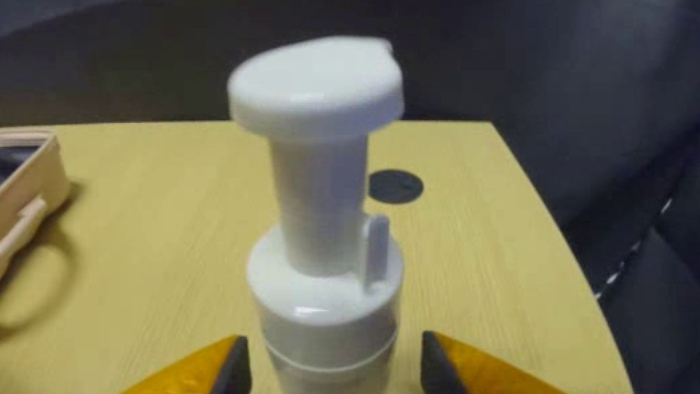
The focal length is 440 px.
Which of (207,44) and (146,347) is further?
(207,44)

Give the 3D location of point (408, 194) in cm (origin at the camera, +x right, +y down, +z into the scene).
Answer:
(5.8, -0.3, 43.6)

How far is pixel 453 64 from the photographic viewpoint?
54.7 cm

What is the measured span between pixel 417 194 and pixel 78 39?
553 mm

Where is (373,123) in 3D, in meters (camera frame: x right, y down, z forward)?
(0.005, -0.016, 0.081)

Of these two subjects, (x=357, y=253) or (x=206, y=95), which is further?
(x=206, y=95)

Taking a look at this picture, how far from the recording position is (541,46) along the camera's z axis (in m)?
0.518

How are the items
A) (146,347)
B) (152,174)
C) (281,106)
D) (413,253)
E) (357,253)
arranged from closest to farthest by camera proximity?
(281,106)
(357,253)
(146,347)
(413,253)
(152,174)

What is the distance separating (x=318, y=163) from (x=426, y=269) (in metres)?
0.278

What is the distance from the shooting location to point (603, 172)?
25.62 inches

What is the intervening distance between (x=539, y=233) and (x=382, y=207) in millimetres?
151

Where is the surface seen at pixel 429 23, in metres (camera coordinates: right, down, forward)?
(0.103, -0.247, 0.509)

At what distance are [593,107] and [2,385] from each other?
2.581 ft

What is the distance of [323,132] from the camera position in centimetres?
7.9

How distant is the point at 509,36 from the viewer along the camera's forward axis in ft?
1.686

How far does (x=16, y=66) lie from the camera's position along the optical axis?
1.838 ft

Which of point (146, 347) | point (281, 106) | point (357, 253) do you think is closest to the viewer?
point (281, 106)

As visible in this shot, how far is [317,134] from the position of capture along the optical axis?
0.079 meters

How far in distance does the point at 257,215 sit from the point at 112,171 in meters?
0.222

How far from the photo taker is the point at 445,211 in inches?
16.15

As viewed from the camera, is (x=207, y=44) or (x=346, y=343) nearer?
(x=346, y=343)

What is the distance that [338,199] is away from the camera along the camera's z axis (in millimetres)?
96

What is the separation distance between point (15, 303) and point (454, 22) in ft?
1.976
